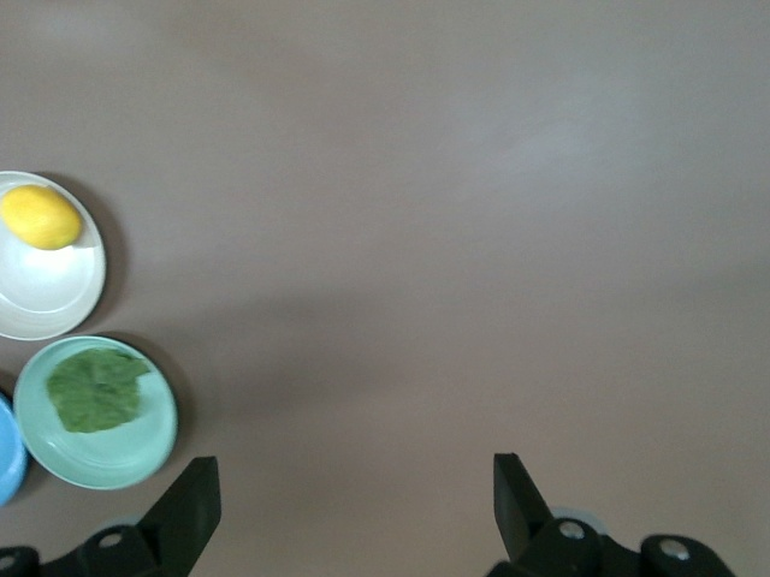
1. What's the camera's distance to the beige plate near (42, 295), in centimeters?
About 55.4 cm from the camera.
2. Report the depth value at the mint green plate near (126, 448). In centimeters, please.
It's 57.7 cm away.
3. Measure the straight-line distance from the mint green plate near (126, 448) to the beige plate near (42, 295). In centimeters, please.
About 21.3 cm, straight-line.
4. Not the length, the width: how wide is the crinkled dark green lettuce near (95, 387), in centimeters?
Best guess: 12.0 cm.
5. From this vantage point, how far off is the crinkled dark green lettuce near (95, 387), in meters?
The crinkled dark green lettuce near (95, 387) sits about 0.558 m away.
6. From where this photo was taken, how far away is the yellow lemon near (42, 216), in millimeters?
Depth: 495 mm.
